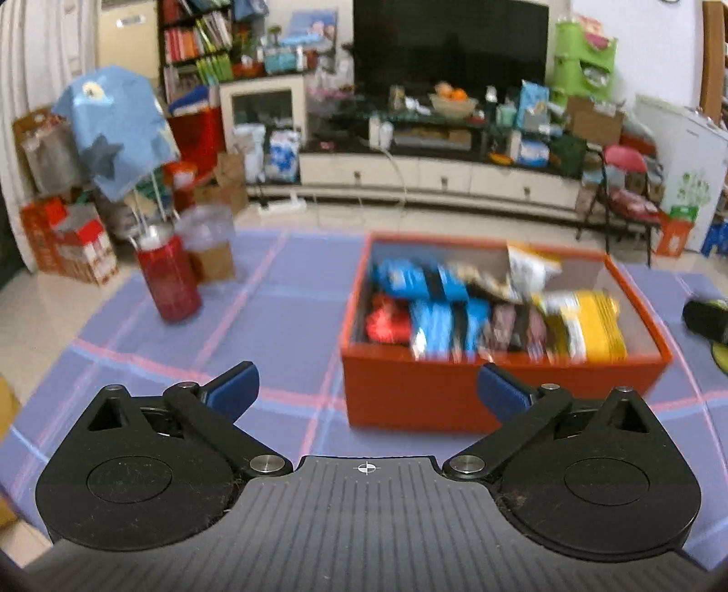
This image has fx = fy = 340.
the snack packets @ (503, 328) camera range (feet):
0.9
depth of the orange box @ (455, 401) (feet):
0.8
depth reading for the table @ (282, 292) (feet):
1.4
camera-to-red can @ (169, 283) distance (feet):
1.1
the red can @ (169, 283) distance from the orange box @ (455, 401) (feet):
1.1
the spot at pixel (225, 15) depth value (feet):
4.5
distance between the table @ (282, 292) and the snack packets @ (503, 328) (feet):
0.9
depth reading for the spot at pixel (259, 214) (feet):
5.1
